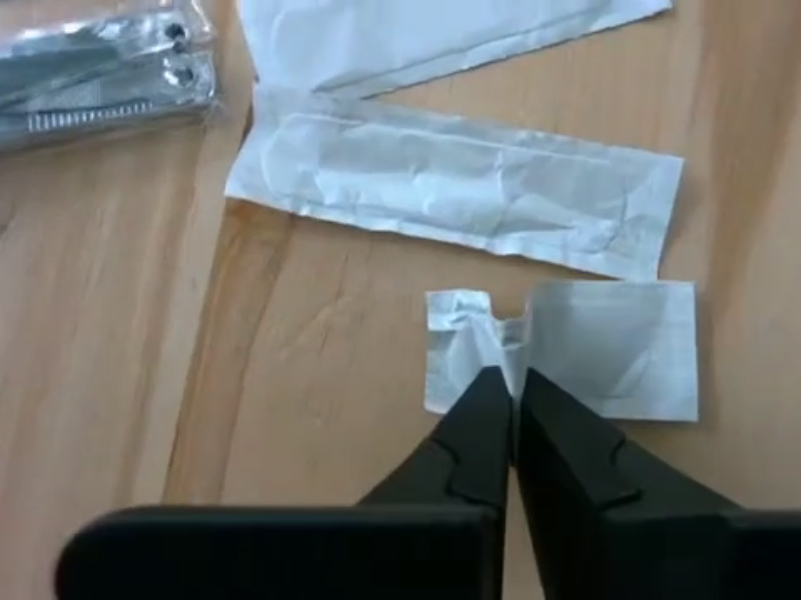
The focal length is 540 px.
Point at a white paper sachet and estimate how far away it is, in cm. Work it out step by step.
Pixel: (382, 167)
Endpoints: (247, 139), (668, 221)
Size in the image = √((668 − 247)² + (221 − 139)²) = 429 px
Real size ≈ 7.4 cm
Depth = focal length × real size ÷ size in the image = 540 × 7.4 ÷ 429 = 9.3 cm
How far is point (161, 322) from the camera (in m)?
0.095
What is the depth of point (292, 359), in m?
0.093
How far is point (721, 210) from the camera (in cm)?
9.0
